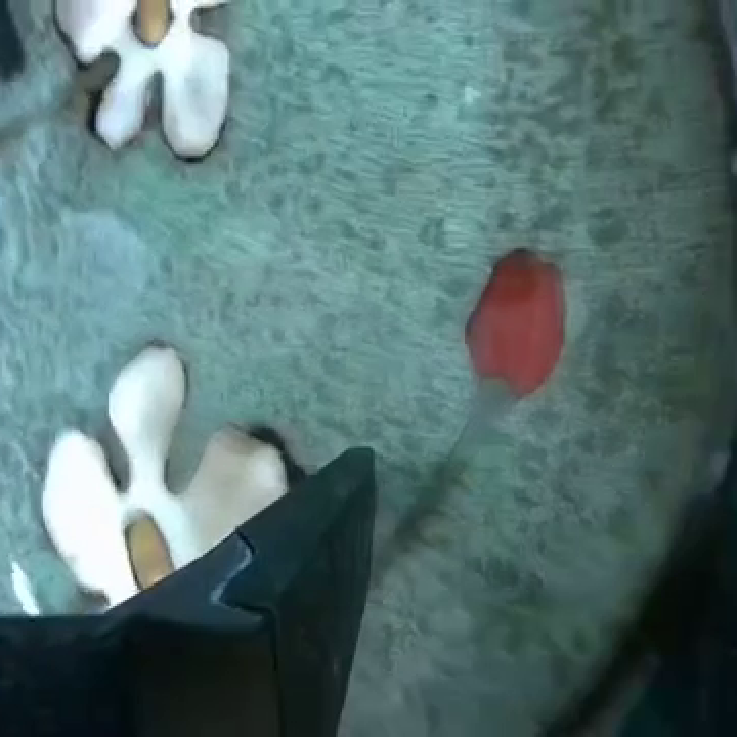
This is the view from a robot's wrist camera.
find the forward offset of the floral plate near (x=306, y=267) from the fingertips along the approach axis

Around 3.2 centimeters forward.

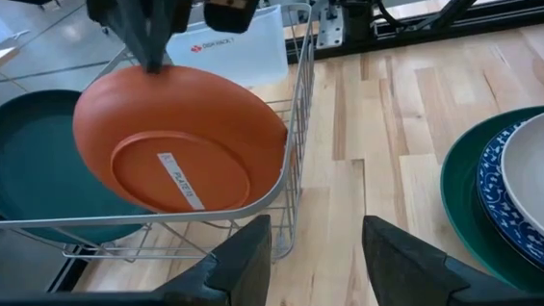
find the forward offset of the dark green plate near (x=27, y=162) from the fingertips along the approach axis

Around 22.1 centimeters forward.

